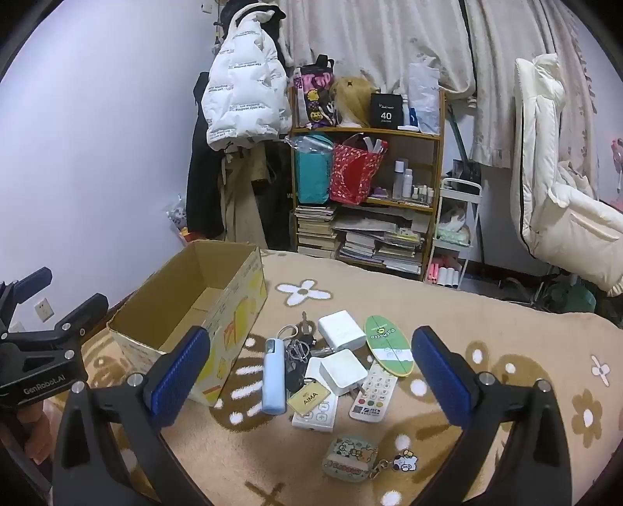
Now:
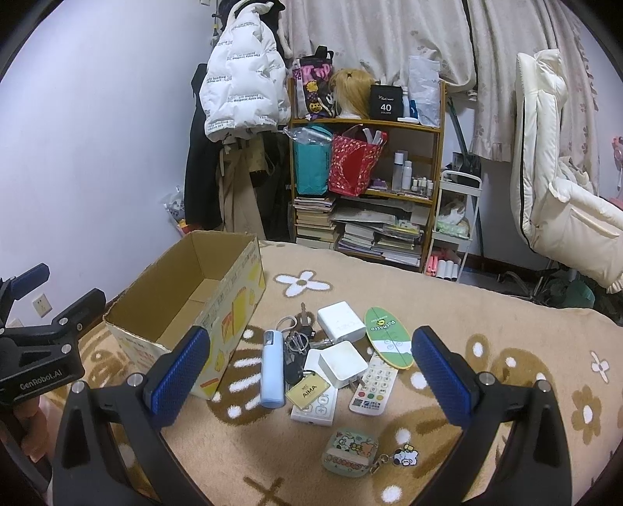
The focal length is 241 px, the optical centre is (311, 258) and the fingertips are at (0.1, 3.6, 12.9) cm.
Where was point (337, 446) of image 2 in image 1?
[338, 452]
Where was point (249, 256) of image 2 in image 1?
[251, 265]
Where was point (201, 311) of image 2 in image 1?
[204, 320]
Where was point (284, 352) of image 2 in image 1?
[286, 360]
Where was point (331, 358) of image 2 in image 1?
[332, 366]
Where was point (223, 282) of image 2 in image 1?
[225, 292]
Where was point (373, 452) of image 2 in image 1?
[373, 458]
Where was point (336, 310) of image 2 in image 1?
[336, 319]
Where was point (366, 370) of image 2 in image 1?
[366, 378]
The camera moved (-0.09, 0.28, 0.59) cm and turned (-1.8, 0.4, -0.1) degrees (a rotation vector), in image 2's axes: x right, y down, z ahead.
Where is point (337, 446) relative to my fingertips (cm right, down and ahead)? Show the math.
Match in image 1: (338, 452)
Lens distortion: too large to triangulate
Estimated depth ≈ 18.9 cm
Right of the camera ≈ 2.7 cm
Down from the camera ≈ 19.1 cm
Offset = (right, down, depth) − fingertips = (2.7, 19.1, 18.9) − (0.1, 3.6, 12.9) = (2.6, 15.5, 6.0) cm
Between the fingers? no
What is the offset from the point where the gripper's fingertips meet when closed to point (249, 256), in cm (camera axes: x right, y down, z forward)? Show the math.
Match in image 1: (251, 265)
Lens distortion: small
Without the rotation = (251, 265) rotated by (1.8, -0.4, 0.1) degrees = (249, 257)
Disparity in y = 257 − 256 = 1 px, too small to triangulate
Estimated depth ≈ 36.6 cm
Right of the camera ≈ -9.6 cm
Down from the camera ≈ -0.4 cm
Offset = (right, down, depth) − fingertips = (-9.6, -0.4, 36.6) − (0.1, 3.6, 12.9) = (-9.7, -4.0, 23.7) cm
Between the fingers? no
